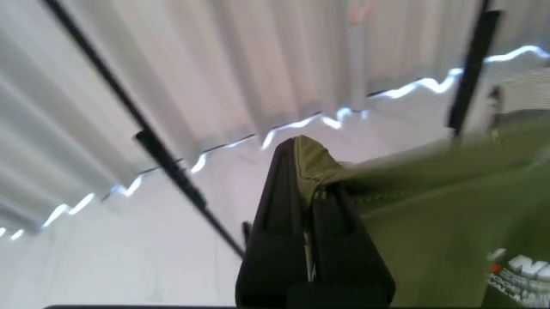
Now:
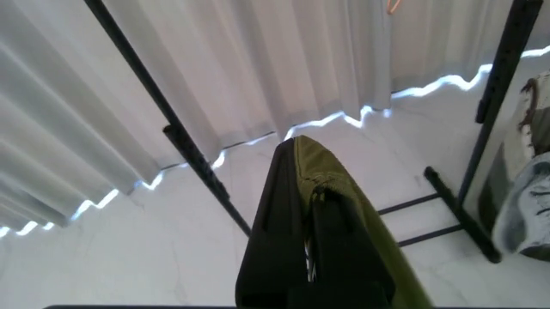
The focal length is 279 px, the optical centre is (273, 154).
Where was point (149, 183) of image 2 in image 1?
[127, 188]
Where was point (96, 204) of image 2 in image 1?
[70, 210]
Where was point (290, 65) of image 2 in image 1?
[269, 68]
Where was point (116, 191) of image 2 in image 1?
[92, 196]
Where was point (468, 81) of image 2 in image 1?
[439, 83]
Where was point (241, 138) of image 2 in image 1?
[222, 141]
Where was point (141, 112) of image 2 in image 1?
[116, 115]
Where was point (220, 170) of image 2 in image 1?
[199, 175]
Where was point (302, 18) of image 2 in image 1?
[280, 21]
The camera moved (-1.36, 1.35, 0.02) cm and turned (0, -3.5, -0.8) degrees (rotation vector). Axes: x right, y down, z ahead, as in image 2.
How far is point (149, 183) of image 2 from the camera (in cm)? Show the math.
Same point in image 1: (127, 188)
Lens distortion: small
Corrected for the turn = (127, 188) rotated by (0, 3.5, 0.8) degrees = (148, 185)
Parallax in y = 185 - 183 = 2 px, too small to triangulate
Depth by eye ≈ 155.9 cm
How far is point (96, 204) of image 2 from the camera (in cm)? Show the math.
Same point in image 1: (70, 210)
Lens distortion: small
Corrected for the turn = (70, 210) rotated by (0, 3.5, 0.8) degrees = (94, 205)
Parallax in x = 94 - 96 = -2 px, too small to triangulate
Depth by eye ≈ 158.2 cm
